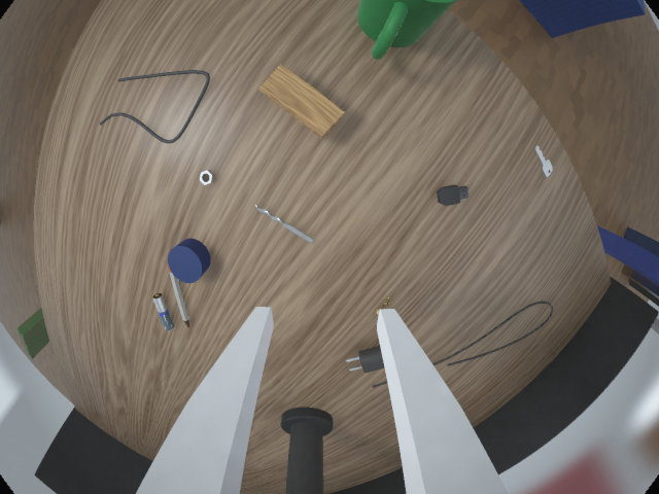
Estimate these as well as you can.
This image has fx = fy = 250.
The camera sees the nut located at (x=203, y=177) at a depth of 21cm.
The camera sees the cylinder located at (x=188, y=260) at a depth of 22cm.
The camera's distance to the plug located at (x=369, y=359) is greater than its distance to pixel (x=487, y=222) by 4cm.
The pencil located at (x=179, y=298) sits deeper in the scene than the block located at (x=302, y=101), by 8cm.
